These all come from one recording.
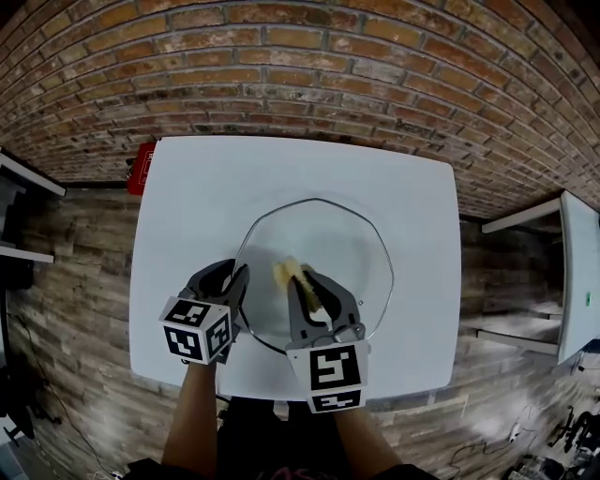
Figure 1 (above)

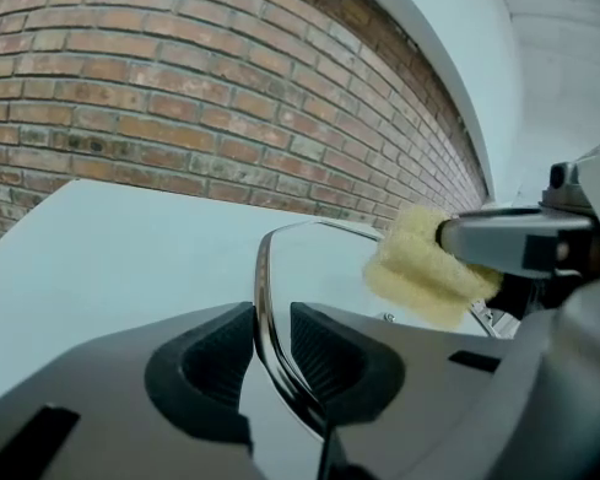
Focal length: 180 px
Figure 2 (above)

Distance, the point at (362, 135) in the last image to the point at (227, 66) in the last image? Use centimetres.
45.4 centimeters
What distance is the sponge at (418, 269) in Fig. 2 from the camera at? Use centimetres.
12.4 centimeters
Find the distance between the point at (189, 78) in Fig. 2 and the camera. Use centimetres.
25.6 centimeters
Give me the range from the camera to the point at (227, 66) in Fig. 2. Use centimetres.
27.6 centimeters
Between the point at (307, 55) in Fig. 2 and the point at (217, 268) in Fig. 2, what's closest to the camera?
the point at (217, 268) in Fig. 2
